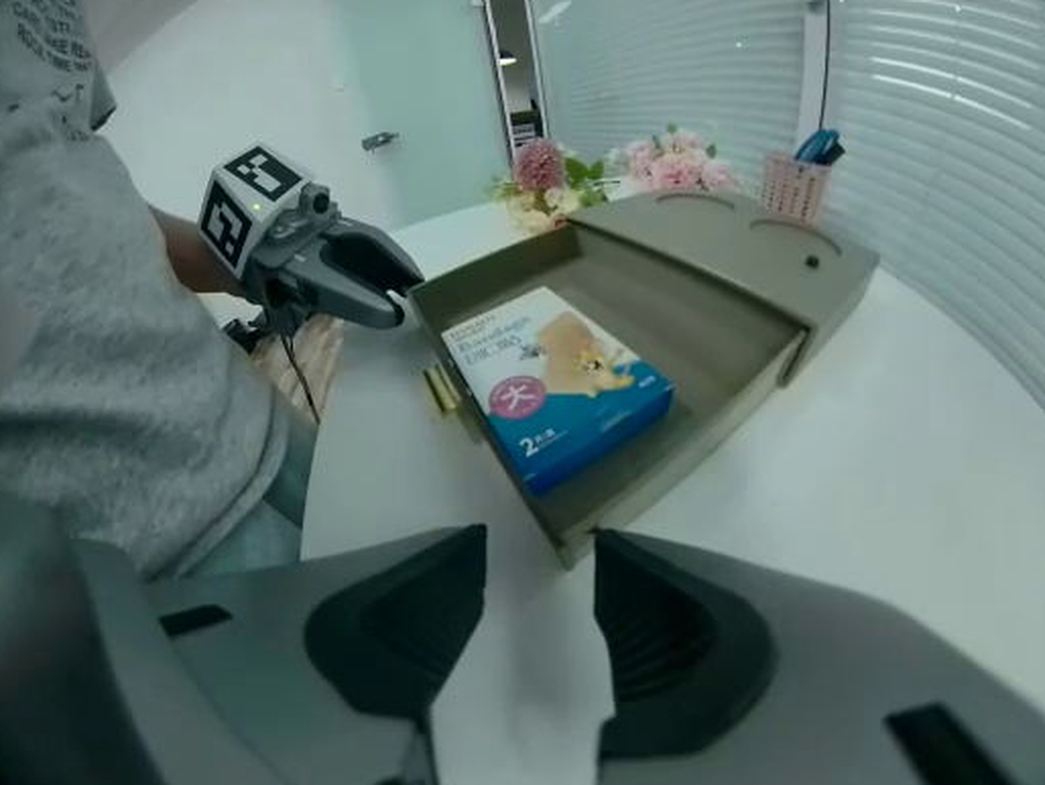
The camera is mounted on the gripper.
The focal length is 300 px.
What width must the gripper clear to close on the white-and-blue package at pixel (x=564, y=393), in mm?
Roughly 75 millimeters.
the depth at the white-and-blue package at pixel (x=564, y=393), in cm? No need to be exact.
Somewhere near 14 centimeters.
